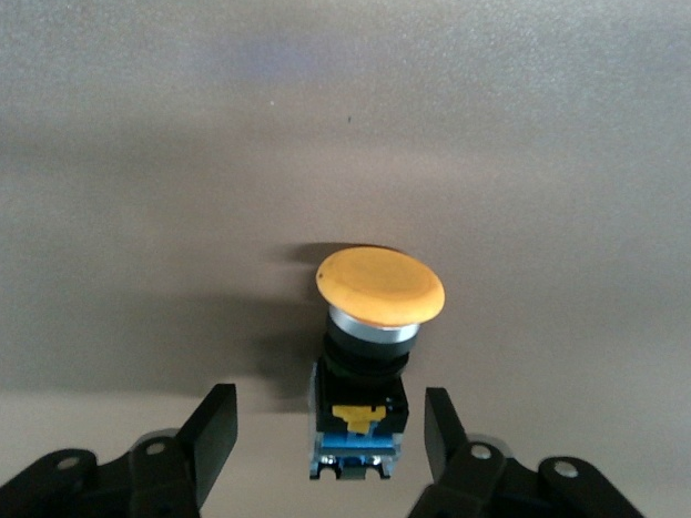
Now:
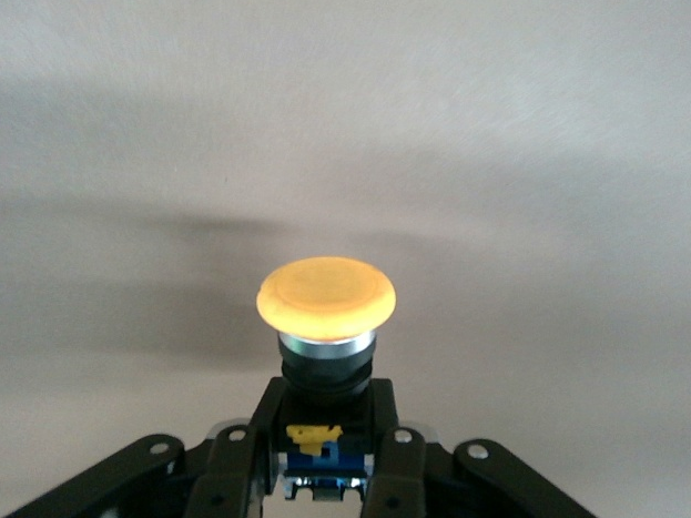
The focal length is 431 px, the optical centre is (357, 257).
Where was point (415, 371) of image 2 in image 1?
[574, 375]
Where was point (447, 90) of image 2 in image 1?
out of view
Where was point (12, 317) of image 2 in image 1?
[56, 323]
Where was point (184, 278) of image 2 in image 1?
[284, 269]
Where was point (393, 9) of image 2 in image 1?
out of view
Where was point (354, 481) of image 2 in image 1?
moved
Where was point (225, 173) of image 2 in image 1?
[350, 112]
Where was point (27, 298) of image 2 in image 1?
[72, 299]
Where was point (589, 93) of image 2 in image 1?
out of view
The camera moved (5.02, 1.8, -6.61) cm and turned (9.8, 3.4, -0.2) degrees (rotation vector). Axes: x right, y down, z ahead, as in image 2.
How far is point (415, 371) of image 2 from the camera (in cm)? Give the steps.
Match in image 1: (574, 375)
Lens distortion: small
Corrected for the turn = (574, 375) rotated by (-9.8, -3.4, 0.2) degrees = (555, 455)
Shift in x = 555 - 415 = 140 px
Pixels from centre = 555 - 357 = 198 px
Depth = (focal length * move right - pixels from centre * move ahead) / shift = (431 * 5.02 - 198 * (-6.61)) / 140 = (2163.62 - (-1308.78)) / 140 = 3472.4 / 140 = 24.8 cm
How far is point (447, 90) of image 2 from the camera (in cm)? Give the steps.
Match in image 1: out of view, so can't triangulate
Depth ≈ 19.7 cm
